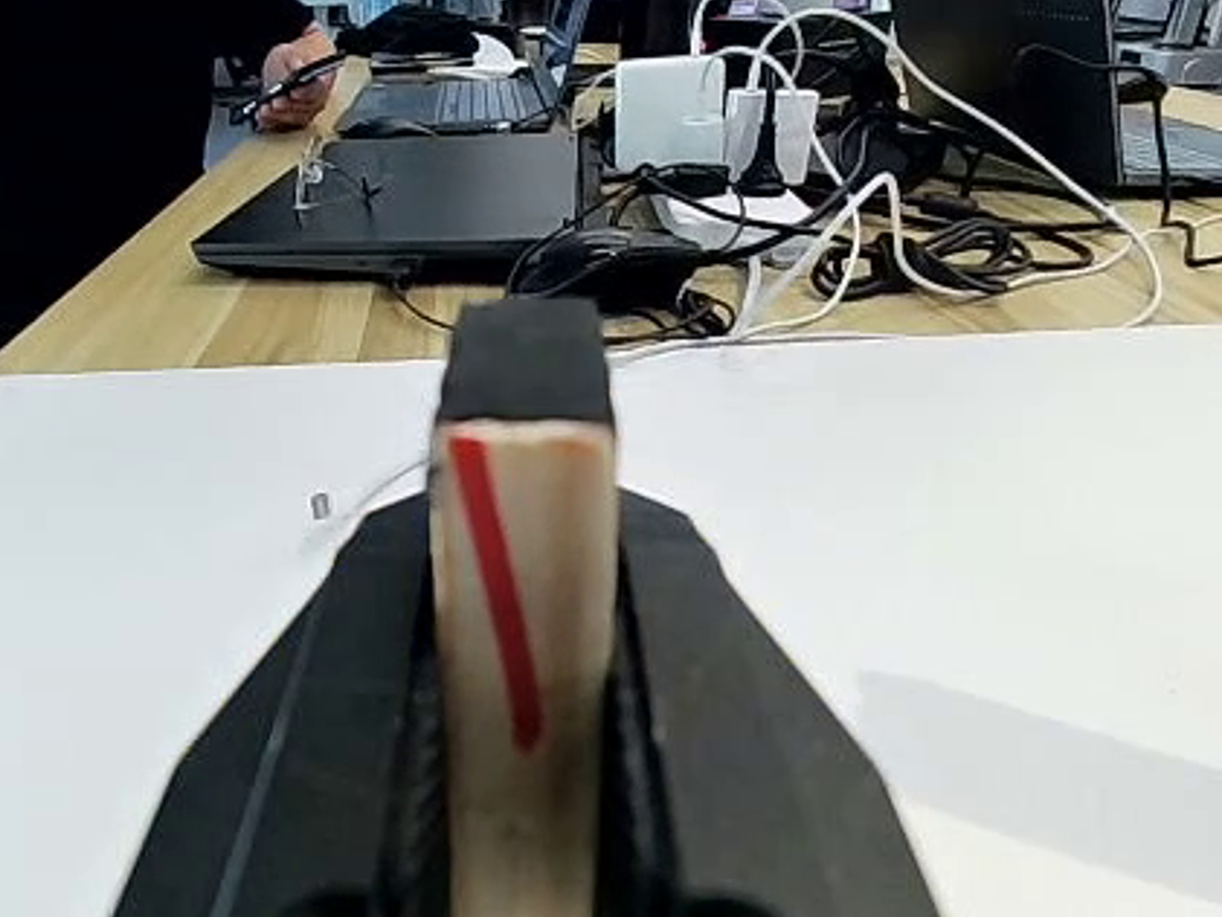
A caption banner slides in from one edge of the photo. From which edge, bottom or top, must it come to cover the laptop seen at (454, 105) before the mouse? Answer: Top.
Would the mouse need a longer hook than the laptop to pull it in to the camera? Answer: No.
